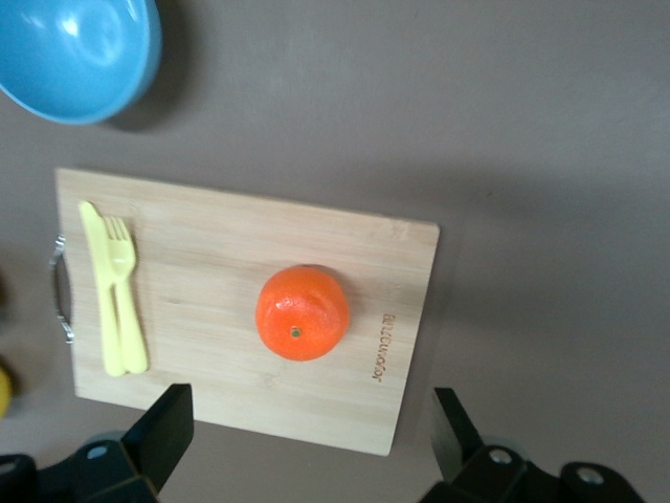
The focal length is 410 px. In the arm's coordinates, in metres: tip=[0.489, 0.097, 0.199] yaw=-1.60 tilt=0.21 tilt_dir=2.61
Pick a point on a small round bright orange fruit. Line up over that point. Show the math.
Small round bright orange fruit: at (300, 308)
Going straight down, the gripper lands at: (348, 268)
Offset right in the image: about -0.033 m
Offset up in the image: about -0.016 m
Image right, in the arm's axes = (cos(yaw), sin(yaw)) = (cos(-1.60), sin(-1.60)) = (-0.029, -1.000)
Image up, in the arm's axes = (-sin(yaw), cos(yaw)) = (1.000, -0.029)
Move = offset right * image right + offset up * image up = -0.033 * (-0.029, -1.000) + (-0.016) * (1.000, -0.029) = (-0.015, 0.033) m
Target = tip + move = (0.489, 0.097) + (-0.015, 0.033) = (0.474, 0.130) m
Distance to move = sqrt((-0.015)^2 + 0.033^2) = 0.036 m
Lined up to begin with (within 0.02 m)? 0.036 >= 0.02, so no
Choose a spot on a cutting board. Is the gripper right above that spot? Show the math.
Cutting board: at (210, 245)
Going straight down, the gripper lands at: (348, 268)
Offset right in the image: about -0.120 m
Offset up in the image: about 0.020 m
Image right, in the arm's axes = (cos(yaw), sin(yaw)) = (cos(-1.60), sin(-1.60)) = (-0.029, -1.000)
Image up, in the arm's axes = (-sin(yaw), cos(yaw)) = (1.000, -0.029)
Move = offset right * image right + offset up * image up = -0.120 * (-0.029, -1.000) + 0.020 * (1.000, -0.029) = (0.023, 0.119) m
Target = tip + move = (0.489, 0.097) + (0.023, 0.119) = (0.512, 0.216) m
Distance to move = sqrt(0.023^2 + 0.119^2) = 0.121 m
Lined up (within 0.02 m)? 0.121 >= 0.02, so no
